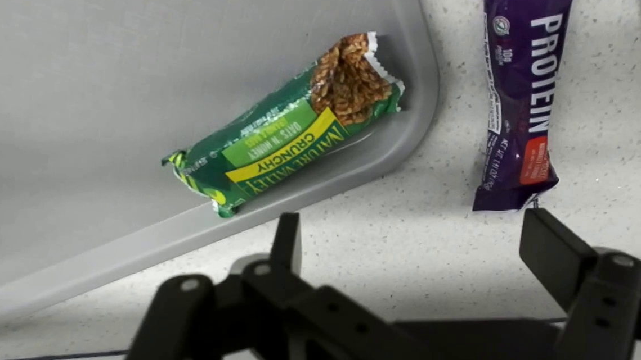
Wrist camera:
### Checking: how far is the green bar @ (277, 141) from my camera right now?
Somewhere near 0.208 m.

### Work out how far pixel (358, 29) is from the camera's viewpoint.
Close to 0.204 m.

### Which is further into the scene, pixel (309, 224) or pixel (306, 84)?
That's pixel (309, 224).

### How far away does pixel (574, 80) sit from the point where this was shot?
Roughly 0.228 m.

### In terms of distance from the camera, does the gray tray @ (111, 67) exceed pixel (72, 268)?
nope

